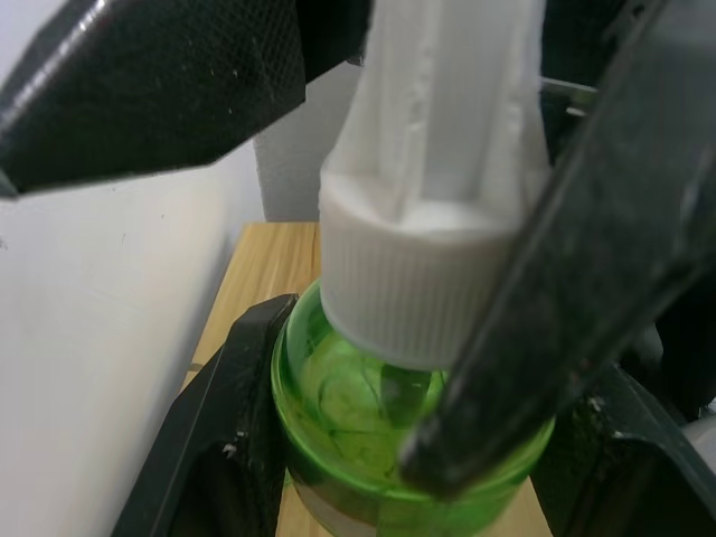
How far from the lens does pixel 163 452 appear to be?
0.187 ft

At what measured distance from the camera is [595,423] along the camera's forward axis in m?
0.060

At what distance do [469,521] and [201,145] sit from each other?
0.067 m

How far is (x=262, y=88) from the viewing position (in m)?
0.067

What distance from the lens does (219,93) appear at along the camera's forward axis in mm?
60

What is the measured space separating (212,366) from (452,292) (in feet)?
0.125

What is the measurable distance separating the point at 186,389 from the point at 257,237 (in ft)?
1.657

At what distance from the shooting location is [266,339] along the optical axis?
71mm

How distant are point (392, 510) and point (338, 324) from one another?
0.027m

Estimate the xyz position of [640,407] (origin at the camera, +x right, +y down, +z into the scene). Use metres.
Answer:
(0.040, 0.020, 0.062)

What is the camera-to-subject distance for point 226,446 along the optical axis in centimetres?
5.7

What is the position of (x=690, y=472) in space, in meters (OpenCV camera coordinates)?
(0.041, 0.025, 0.054)

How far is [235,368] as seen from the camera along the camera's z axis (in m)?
0.066

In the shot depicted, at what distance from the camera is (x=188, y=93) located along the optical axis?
57 millimetres

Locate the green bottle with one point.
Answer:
(380, 414)
